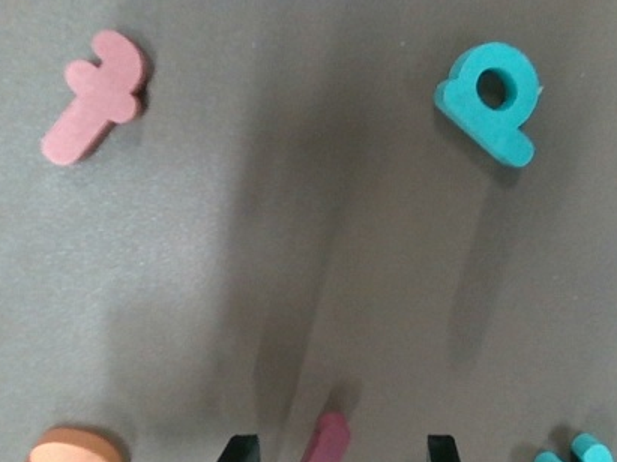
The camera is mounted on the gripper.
Give me the range from the camera to the spot at pixel 493,281.
It's 167 millimetres away.

What's the length of the vector from the spot at pixel 90,3 to the spot at pixel 412,216?
Close to 97 millimetres.

what is distance of the spot at pixel 367,248 to the camera
I'd estimate 163 millimetres.

How far does the spot at pixel 98,50 lie from the point of view of this shot?
That's 143 millimetres.

